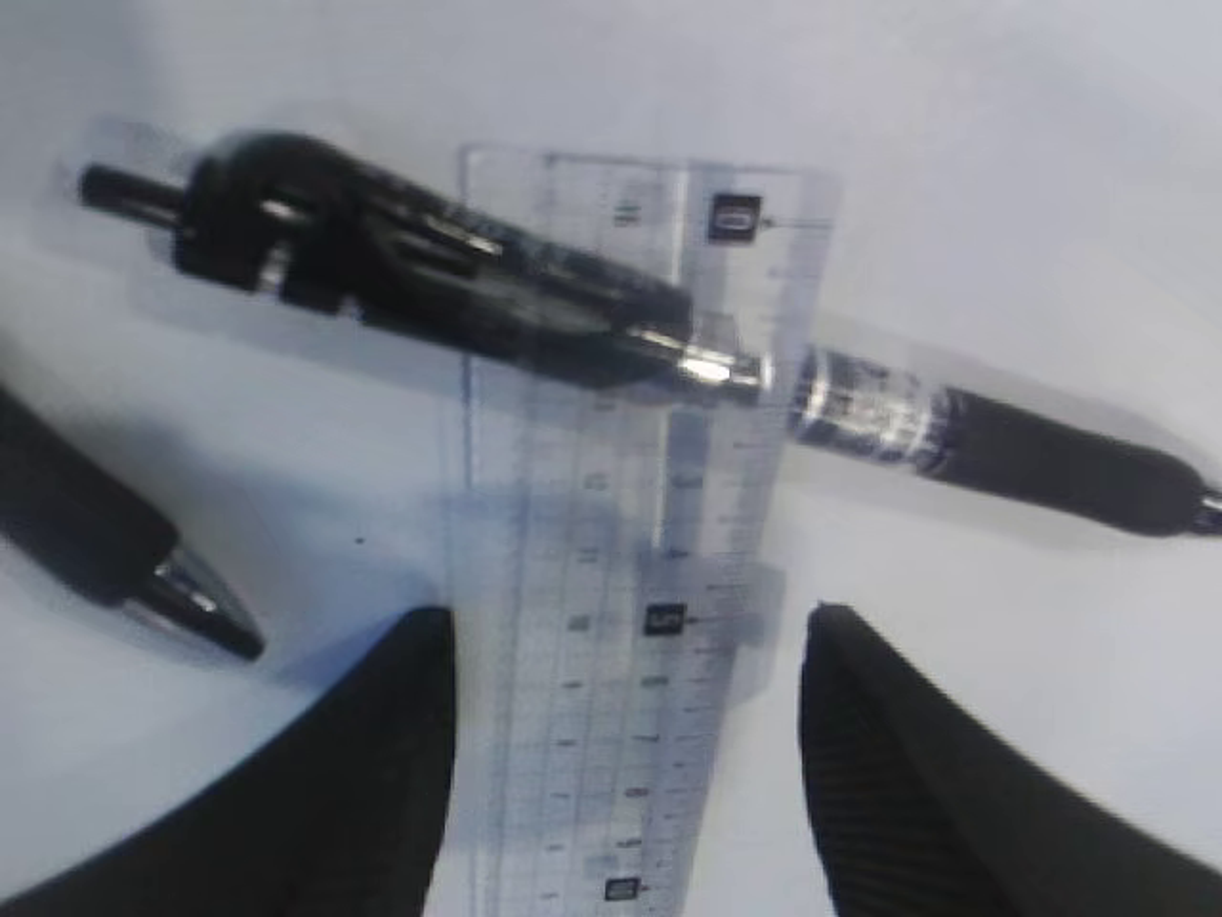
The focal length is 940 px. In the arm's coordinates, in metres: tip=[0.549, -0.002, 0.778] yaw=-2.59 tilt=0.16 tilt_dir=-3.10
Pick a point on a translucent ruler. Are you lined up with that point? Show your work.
Translucent ruler: at (632, 574)
Spot straight below the gripper: (627, 664)
Gap right in the image ≈ 0.001 m
Gap up in the image ≈ 0.013 m
Image right, in the arm's axes = (cos(yaw), sin(yaw)) = (cos(-2.59), sin(-2.59)) = (-0.852, -0.524)
Image up, in the arm's axes = (-sin(yaw), cos(yaw)) = (0.524, -0.852)
Move = gap right * image right + gap up * image up = 0.001 * (-0.852, -0.524) + 0.013 * (0.524, -0.852) = (0.006, -0.012) m
New position = tip + move = (0.549, -0.002) + (0.006, -0.012) = (0.555, -0.014) m
Length of the move = sqrt(0.006^2 + (-0.012)^2) = 0.013 m
Lined up (within 0.02 m)? 0.013 < 0.02, so yes
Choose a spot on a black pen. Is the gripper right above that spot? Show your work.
Black pen: at (478, 268)
Spot straight below the gripper: (627, 664)
Gap right in the image ≈ -0.016 m
Gap up in the image ≈ 0.054 m
Image right, in the arm's axes = (cos(yaw), sin(yaw)) = (cos(-2.59), sin(-2.59)) = (-0.852, -0.524)
Image up, in the arm's axes = (-sin(yaw), cos(yaw)) = (0.524, -0.852)
Move = gap right * image right + gap up * image up = -0.016 * (-0.852, -0.524) + 0.054 * (0.524, -0.852) = (0.042, -0.038) m
New position = tip + move = (0.549, -0.002) + (0.042, -0.038) = (0.591, -0.040) m
Length of the move = sqrt(0.042^2 + (-0.038)^2) = 0.057 m
Lined up (within 0.02 m)? 0.057 >= 0.02, so no
